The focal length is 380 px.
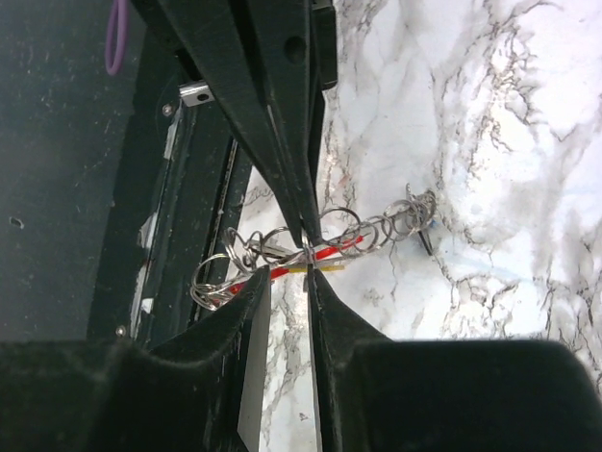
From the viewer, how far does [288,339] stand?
351 mm

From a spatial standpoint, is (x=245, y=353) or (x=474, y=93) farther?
(x=474, y=93)

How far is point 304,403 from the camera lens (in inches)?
13.60

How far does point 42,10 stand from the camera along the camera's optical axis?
1.475ft

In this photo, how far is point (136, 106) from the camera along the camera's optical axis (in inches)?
15.94

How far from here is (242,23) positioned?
0.414 ft

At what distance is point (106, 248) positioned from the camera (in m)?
0.413

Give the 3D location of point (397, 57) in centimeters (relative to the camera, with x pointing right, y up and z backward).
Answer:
(8.4, 14.7, -32.6)

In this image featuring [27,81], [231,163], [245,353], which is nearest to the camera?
[245,353]

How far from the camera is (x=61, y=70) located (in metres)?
0.439

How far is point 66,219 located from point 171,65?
0.696ft

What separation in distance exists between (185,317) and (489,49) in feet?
1.216

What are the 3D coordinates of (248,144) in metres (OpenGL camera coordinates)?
(-0.020, 0.031, -0.146)

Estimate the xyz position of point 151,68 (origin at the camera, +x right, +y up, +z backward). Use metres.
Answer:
(-0.159, 0.167, -0.399)

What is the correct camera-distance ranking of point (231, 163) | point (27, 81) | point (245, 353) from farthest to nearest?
point (27, 81) → point (231, 163) → point (245, 353)

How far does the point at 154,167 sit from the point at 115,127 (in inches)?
2.75

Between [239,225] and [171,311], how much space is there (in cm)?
11.8

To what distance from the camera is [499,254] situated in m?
0.299

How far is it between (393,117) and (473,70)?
0.073 metres

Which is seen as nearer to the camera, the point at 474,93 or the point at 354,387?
the point at 354,387

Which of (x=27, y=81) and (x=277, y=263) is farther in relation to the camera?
(x=27, y=81)

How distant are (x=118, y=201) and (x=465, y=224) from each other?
1.145 feet

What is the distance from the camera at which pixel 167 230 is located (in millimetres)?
392
